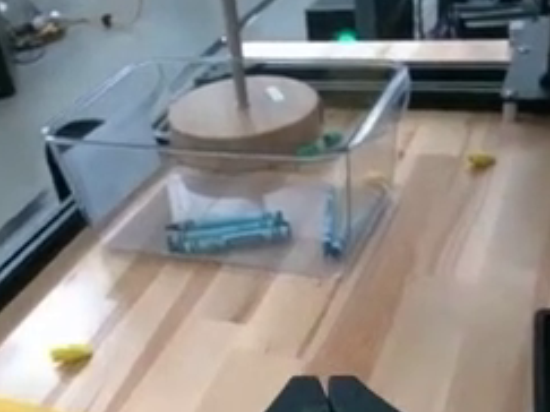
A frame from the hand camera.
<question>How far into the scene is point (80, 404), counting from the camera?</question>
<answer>Maybe 43.0 centimetres.</answer>
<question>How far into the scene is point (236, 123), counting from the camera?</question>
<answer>Maybe 67.7 centimetres.</answer>
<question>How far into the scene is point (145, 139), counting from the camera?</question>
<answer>Maybe 64.8 centimetres.</answer>
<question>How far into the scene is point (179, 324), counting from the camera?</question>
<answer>Maybe 48.5 centimetres.</answer>
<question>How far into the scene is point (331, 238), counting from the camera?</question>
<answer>Maybe 49.6 centimetres.</answer>
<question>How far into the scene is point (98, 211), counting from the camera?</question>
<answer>Maybe 56.6 centimetres.</answer>
